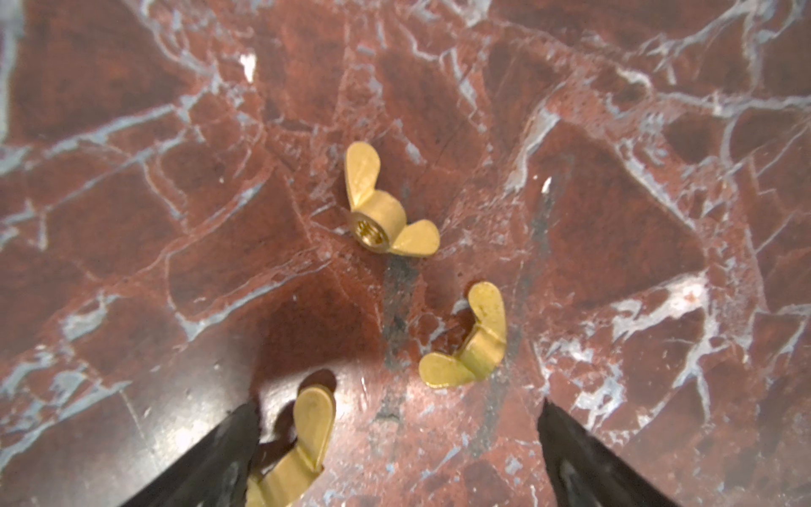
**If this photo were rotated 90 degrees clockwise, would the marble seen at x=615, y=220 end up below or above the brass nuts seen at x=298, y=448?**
below

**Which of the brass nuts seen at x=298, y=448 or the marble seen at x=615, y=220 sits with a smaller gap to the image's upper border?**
the marble

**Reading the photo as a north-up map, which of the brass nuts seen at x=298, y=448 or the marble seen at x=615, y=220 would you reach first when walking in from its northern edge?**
the marble

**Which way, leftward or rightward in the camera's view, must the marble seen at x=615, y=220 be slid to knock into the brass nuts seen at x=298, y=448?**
leftward

